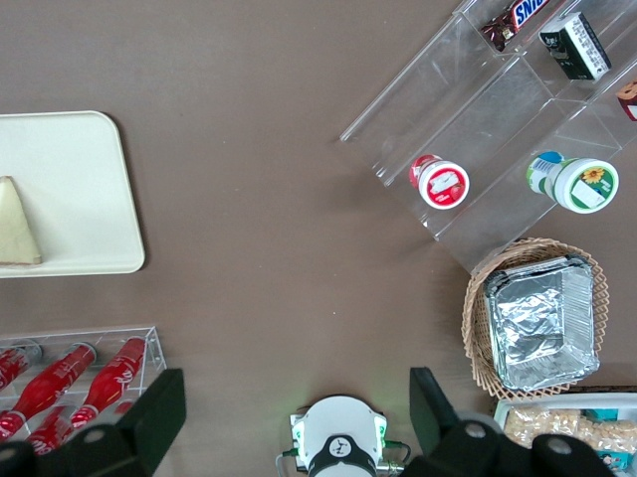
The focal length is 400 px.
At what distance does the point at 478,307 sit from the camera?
658 mm

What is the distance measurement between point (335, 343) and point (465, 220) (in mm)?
318

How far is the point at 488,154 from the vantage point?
607 mm

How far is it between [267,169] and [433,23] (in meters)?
0.314

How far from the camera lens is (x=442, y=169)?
41.2 cm

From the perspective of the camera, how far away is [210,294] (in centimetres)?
68.8

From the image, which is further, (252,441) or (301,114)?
(252,441)

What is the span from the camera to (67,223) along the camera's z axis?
0.645 meters

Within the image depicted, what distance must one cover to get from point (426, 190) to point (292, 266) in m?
0.312

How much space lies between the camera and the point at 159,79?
57.2 cm

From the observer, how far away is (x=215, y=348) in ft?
2.382

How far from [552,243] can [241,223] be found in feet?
1.588

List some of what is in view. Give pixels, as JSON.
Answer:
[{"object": "tray", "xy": [70, 179]}]

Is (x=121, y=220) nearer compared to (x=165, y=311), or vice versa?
(x=121, y=220)

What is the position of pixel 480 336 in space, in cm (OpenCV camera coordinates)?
(26.6, 17.3, 67.8)

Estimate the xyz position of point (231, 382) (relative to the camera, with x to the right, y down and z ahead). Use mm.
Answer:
(-177, 279, 752)

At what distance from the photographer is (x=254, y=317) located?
70.4 cm

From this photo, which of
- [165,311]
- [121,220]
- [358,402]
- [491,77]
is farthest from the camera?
[358,402]
